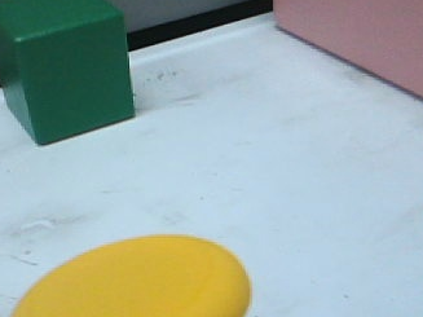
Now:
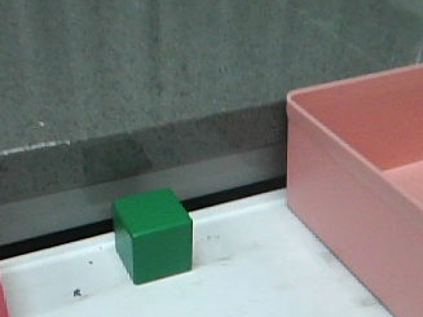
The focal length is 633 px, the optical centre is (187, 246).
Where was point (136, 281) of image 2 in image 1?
[41, 140]
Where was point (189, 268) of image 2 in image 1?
[131, 115]
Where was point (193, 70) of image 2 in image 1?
out of view
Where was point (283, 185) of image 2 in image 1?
[269, 6]
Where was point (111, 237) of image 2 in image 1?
[0, 92]
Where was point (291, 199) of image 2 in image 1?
[282, 13]
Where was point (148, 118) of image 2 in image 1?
out of view
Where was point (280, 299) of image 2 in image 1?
[289, 136]
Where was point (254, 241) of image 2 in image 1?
[232, 71]
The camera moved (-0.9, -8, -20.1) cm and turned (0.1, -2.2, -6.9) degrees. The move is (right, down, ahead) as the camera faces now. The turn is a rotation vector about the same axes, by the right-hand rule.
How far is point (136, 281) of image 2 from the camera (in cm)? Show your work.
Same point in image 1: (41, 140)
Lens distortion: small
Corrected for the turn = (41, 140) rotated by (-0.1, 2.2, 6.9) degrees = (80, 127)
Shift in y = 127 − 281 = -154 px
Pixels from centre = 127 − 246 = -119 px
Depth = (focal length × move down − pixels from centre × move ahead) ÷ shift = (633 × (-8) − (-119) × (-20.1)) ÷ (-154) = (-5064 − 2391.9) ÷ (-154) = -7455.9 ÷ (-154) = 48.4 cm
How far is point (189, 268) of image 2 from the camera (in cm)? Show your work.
Same point in image 1: (131, 115)
Lens distortion: small
Corrected for the turn = (131, 115) rotated by (-0.1, 2.2, 6.9) degrees = (171, 112)
Shift in y = 112 − 268 = -156 px
Pixels from centre = 112 − 246 = -134 px
Depth = (focal length × move down − pixels from centre × move ahead) ÷ shift = (633 × (-8) − (-134) × (-20.1)) ÷ (-156) = (-5064 − 2693.4) ÷ (-156) = -7757.4 ÷ (-156) = 49.7 cm
